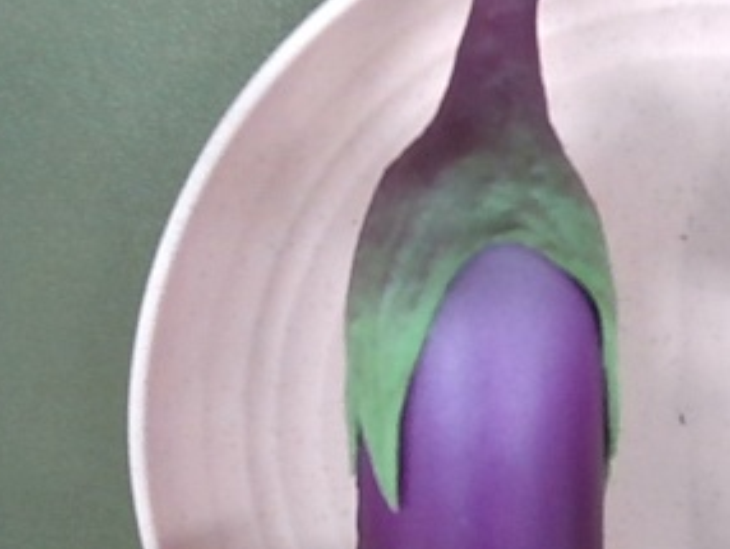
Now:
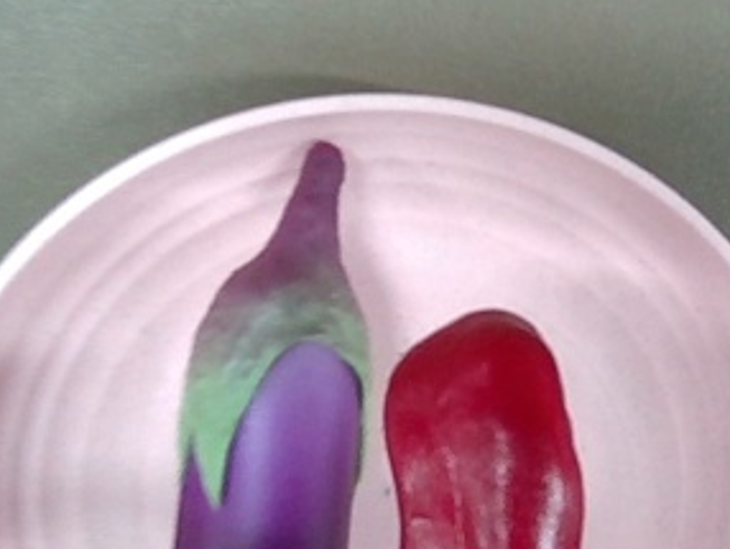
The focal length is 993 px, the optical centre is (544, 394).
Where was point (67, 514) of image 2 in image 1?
[309, 472]
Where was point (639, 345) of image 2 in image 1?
out of view
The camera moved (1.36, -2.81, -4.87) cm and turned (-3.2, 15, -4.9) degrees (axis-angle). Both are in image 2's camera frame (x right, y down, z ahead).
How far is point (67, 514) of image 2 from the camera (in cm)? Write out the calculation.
Match in image 1: (309, 472)
Lens distortion: small
Without the rotation = (309, 472) rotated by (3.2, -15, 4.9) degrees = (6, 387)
Shift in y = 387 - 514 = -127 px
Pixels from centre = 387 - 394 = -7 px
Depth = (focal length * move down - pixels from centre * move ahead) / shift = (993 * (-2.81) - (-7) * (-4.87)) / (-127) = (-2790.33 - 34.09) / (-127) = -2824.42 / (-127) = 22.2 cm
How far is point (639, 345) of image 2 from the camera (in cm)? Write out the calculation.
Match in image 1: out of view, so can't triangulate
Depth by eye ≈ 22.8 cm
